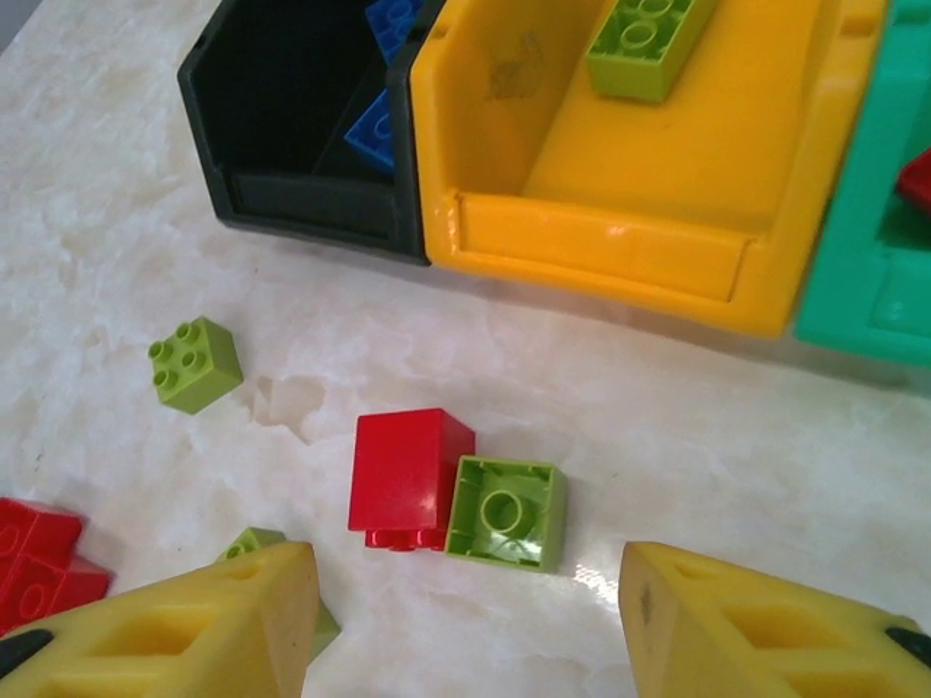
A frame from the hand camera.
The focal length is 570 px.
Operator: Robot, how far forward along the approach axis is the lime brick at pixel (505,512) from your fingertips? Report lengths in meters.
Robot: 0.075
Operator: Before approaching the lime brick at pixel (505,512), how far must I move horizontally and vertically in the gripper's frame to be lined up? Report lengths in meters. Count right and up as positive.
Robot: 0.012, -0.053
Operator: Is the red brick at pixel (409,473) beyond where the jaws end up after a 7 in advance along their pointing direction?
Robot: no
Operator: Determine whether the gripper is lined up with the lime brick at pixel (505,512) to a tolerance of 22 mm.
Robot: no
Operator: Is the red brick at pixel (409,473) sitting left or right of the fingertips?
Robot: left
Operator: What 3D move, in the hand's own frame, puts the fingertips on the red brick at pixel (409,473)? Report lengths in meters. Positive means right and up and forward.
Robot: -0.018, -0.040, 0.079
